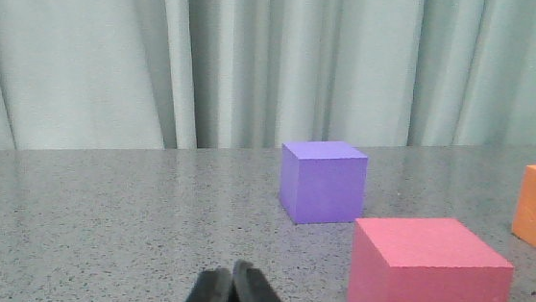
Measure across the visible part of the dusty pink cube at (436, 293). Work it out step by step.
Actual size ≈ 8.5 cm
Edge pixels: (348, 293), (508, 293)
Size in the image = 508 - 348 = 160 px
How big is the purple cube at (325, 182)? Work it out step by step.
Actual size ≈ 7.9 cm
Edge pixels: (280, 182), (364, 182)
Size in the image = 364 - 280 = 84 px
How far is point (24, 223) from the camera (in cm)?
40.8
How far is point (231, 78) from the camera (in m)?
0.636
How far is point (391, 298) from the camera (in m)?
0.229
